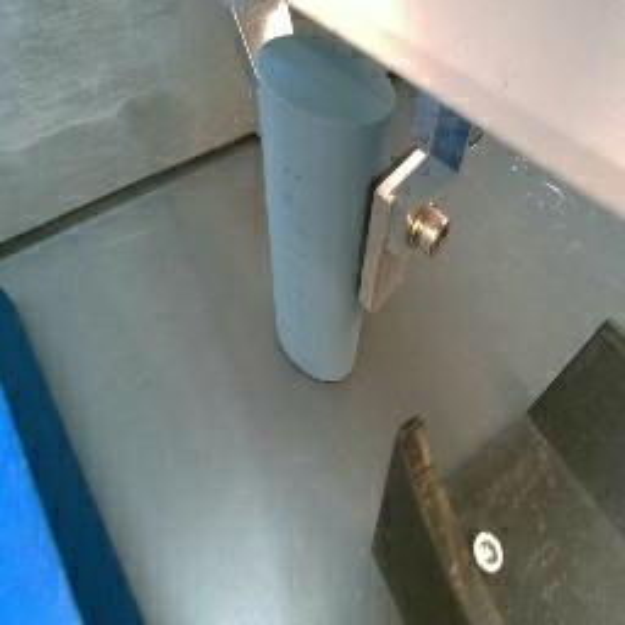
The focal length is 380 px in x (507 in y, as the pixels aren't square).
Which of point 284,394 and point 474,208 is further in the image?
point 474,208

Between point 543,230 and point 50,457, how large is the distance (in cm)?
24.9

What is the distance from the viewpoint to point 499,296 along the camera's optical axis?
19.4cm

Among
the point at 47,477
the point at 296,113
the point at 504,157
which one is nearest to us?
the point at 296,113

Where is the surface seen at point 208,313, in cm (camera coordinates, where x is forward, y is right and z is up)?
(20.0, -5.0, 0.1)

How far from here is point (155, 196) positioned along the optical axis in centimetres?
24.9

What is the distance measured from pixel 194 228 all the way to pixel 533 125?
0.660 feet

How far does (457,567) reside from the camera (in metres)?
0.081

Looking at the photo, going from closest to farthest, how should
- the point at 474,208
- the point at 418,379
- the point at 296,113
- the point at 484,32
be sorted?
the point at 484,32
the point at 296,113
the point at 418,379
the point at 474,208

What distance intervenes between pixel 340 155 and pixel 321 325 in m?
0.062

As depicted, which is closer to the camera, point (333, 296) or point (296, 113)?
point (296, 113)

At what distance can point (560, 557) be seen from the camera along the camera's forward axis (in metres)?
0.130

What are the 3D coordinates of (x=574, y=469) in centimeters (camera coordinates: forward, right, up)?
(14.3, 10.2, -4.4)

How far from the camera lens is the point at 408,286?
7.99 inches

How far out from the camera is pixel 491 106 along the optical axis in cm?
6.4

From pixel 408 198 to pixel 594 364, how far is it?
0.306 feet

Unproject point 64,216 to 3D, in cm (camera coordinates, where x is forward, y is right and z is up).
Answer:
(23.6, -15.0, 4.6)

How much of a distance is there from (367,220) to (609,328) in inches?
3.77

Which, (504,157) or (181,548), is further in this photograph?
(504,157)

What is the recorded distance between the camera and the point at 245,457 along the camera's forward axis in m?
0.161

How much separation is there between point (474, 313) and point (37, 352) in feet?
0.729

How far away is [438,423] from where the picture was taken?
0.164 meters

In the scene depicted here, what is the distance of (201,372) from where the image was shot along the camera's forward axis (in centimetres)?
18.3
